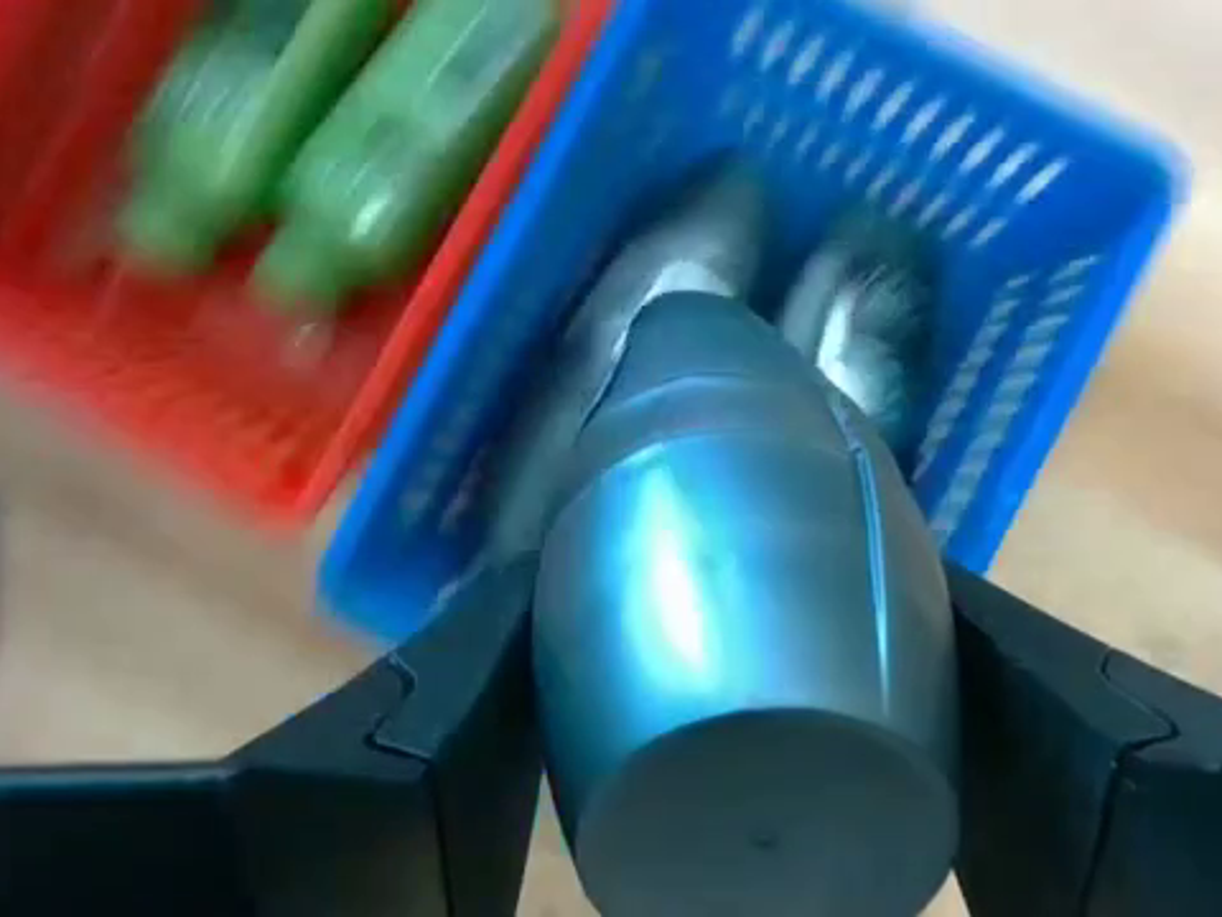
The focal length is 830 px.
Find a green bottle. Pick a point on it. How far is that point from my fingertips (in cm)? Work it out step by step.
Where the fingertips would meet: at (740, 601), depth ≈ 10.9 cm
Green bottle: at (268, 62), depth ≈ 19.2 cm
Ahead = object depth - fingertip depth = 19.2 - 10.9 = 8.3 cm
Right of the fingertips ≈ -10.2 cm
Down from the fingertips ≈ -11.2 cm
Straight-line distance = sqrt(ahead^2 + right^2 + down^2) = sqrt(8.3^2 + (-10.2)^2 + (-11.2)^2) = 17.3 cm
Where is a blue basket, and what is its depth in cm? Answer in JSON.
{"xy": [874, 113], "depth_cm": 17.5}
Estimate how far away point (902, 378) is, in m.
0.185
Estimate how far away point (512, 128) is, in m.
0.162
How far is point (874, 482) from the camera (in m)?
0.083
